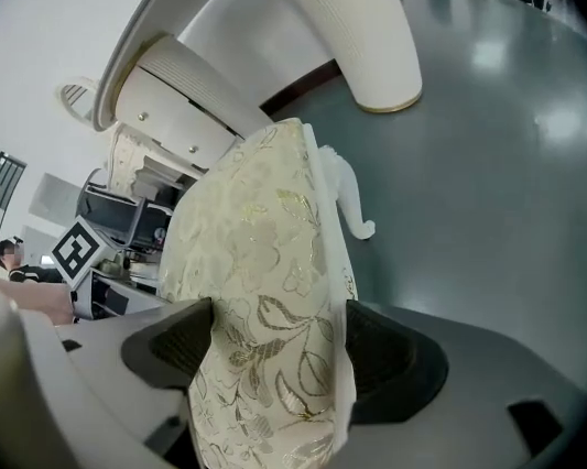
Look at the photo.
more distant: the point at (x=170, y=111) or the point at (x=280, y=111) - The point at (x=280, y=111)
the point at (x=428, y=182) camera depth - 376 millimetres
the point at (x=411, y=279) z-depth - 359 millimetres
